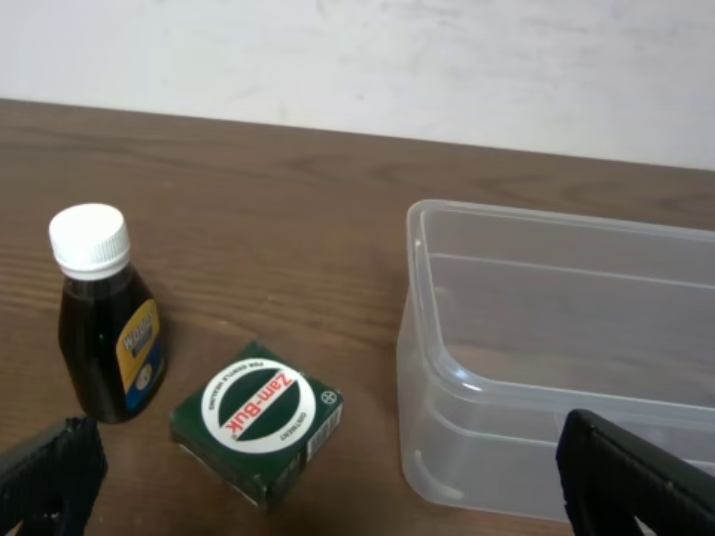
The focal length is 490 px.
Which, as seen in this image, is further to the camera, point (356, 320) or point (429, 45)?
point (429, 45)

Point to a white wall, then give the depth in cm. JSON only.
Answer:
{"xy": [437, 60], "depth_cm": 53.6}

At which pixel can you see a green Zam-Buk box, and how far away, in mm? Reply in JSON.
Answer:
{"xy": [259, 420], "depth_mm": 229}

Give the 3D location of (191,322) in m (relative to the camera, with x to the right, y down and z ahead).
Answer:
(-0.109, 0.035, 0.308)

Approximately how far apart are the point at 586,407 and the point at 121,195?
390mm

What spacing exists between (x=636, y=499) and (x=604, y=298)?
269 millimetres

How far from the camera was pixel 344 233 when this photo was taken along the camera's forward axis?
415mm

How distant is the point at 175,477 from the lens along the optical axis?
0.742ft

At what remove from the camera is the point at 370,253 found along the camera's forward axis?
0.396 m

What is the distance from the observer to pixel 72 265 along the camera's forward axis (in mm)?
190

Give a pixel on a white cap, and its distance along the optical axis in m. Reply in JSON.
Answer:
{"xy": [90, 241], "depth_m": 0.189}

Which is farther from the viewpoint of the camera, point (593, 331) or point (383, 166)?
point (383, 166)

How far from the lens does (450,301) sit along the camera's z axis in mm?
318

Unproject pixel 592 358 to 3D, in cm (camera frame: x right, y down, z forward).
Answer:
(15.6, 6.0, 33.5)

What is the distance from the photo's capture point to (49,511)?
0.078 meters

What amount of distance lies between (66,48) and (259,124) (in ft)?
0.758

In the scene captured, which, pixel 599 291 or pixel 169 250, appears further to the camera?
pixel 169 250

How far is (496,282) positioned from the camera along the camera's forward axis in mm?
314

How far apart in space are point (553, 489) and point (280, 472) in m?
0.124

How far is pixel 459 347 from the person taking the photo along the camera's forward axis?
12.86 inches
